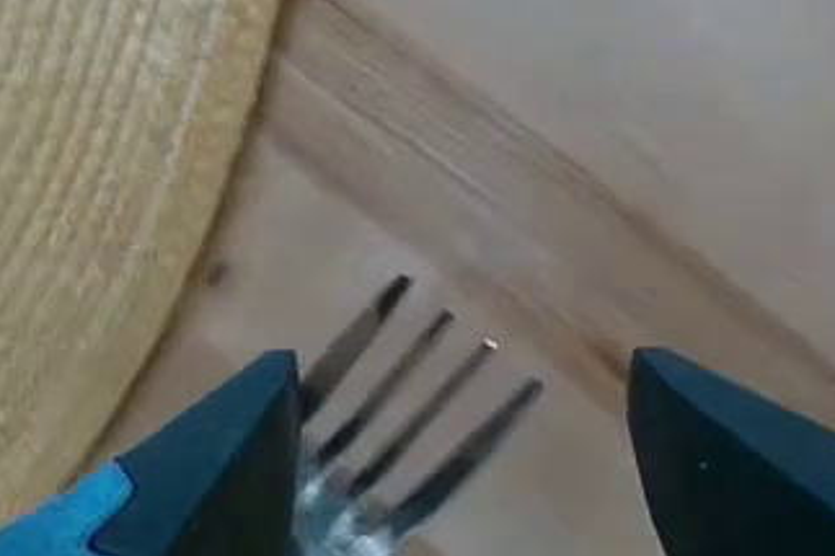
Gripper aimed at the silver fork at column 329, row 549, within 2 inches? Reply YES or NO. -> YES
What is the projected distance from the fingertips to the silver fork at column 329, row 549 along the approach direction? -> 0.4 inches
